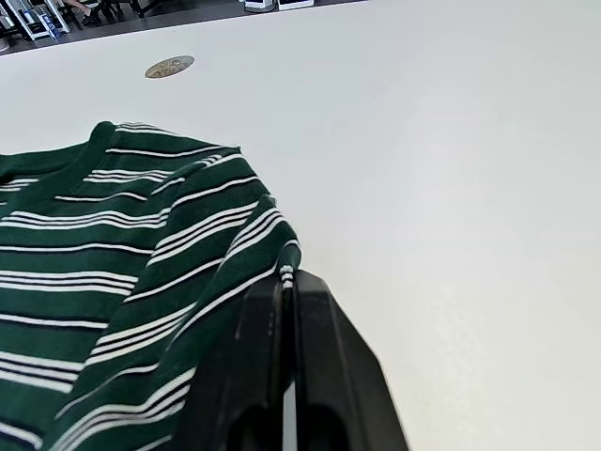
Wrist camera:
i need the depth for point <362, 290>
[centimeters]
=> 11.9
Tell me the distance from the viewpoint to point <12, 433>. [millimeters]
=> 97
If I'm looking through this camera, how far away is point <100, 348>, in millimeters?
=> 114
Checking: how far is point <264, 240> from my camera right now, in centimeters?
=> 11.8
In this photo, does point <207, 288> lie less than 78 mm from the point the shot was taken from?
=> no
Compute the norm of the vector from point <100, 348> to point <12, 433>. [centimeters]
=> 3.9
